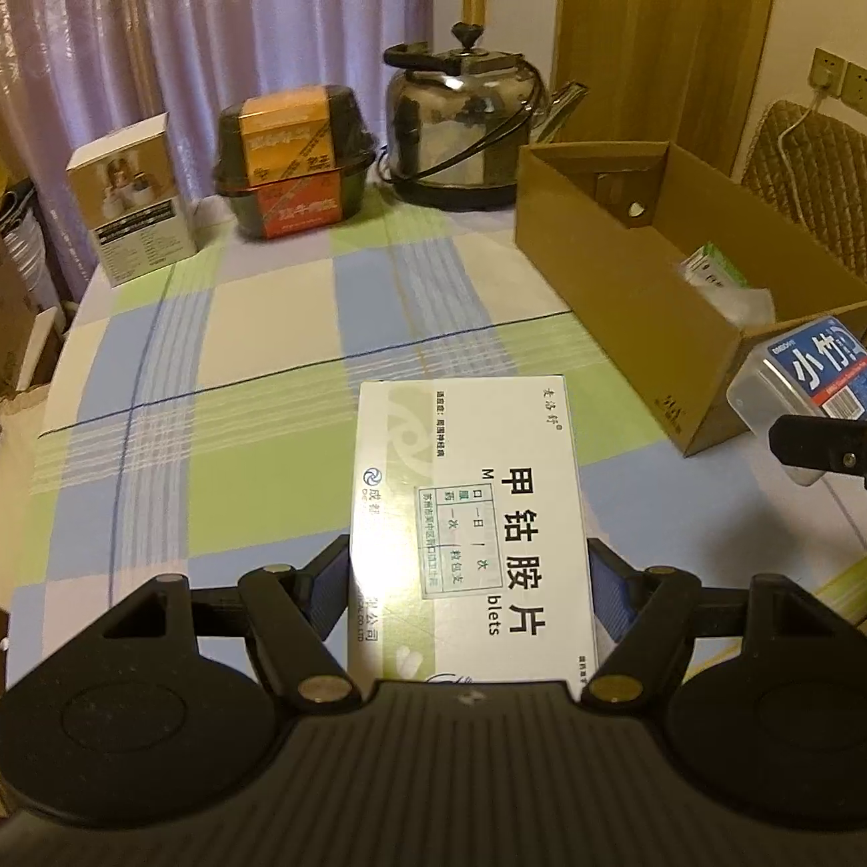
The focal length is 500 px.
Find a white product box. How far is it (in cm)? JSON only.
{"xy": [467, 525], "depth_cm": 14.0}
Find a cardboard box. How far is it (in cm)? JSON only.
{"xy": [627, 242], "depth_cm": 35.6}
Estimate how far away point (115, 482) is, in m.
0.344
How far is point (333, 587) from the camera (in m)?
0.120
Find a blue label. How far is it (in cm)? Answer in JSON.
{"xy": [819, 356], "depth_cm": 16.5}
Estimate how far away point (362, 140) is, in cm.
51.7
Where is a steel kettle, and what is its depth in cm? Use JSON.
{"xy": [464, 109], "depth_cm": 51.9}
